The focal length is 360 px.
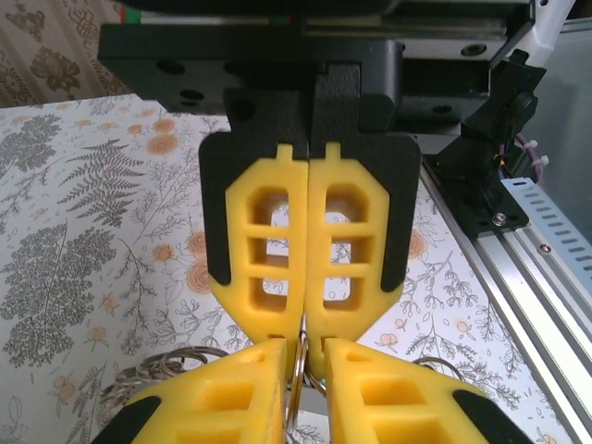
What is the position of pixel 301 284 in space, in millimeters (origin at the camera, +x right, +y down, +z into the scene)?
(1, 16, 94)

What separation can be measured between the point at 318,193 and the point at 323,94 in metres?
0.02

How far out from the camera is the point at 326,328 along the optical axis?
0.10m

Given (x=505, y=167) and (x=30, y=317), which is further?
(x=505, y=167)

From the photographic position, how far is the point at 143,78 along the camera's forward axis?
0.302 feet

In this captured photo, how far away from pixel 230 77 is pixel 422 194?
36.0 centimetres

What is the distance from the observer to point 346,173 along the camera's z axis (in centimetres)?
8.6

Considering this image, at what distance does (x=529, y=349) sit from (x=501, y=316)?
0.105 ft

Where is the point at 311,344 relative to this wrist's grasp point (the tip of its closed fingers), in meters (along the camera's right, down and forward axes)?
(0.002, -0.001, 0.005)

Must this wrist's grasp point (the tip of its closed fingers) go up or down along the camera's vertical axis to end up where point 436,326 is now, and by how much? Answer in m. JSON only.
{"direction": "down", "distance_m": 0.057}

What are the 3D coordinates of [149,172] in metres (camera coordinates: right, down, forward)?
(-0.184, -0.061, 0.440)

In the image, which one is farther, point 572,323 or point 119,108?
point 119,108

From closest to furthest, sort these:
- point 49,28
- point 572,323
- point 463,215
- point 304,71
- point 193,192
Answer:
point 304,71 < point 572,323 < point 463,215 < point 193,192 < point 49,28

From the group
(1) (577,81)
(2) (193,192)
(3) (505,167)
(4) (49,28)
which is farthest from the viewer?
(1) (577,81)

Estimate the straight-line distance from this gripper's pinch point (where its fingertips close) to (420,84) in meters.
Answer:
0.08

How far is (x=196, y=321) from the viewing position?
32.0 centimetres

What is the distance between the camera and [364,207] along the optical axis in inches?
3.58

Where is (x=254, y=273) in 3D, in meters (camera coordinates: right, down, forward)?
(-0.012, 0.013, 0.095)

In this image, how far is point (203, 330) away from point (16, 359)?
0.15 m

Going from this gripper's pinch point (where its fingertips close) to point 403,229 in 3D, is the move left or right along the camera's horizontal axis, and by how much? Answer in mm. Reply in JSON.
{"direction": "right", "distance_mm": 24}

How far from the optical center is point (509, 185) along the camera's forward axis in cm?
42.2

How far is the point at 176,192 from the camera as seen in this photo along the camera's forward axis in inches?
16.47

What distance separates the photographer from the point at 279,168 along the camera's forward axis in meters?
0.09

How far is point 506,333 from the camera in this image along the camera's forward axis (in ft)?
1.02

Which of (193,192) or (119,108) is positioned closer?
(193,192)

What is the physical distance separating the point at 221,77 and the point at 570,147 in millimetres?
529
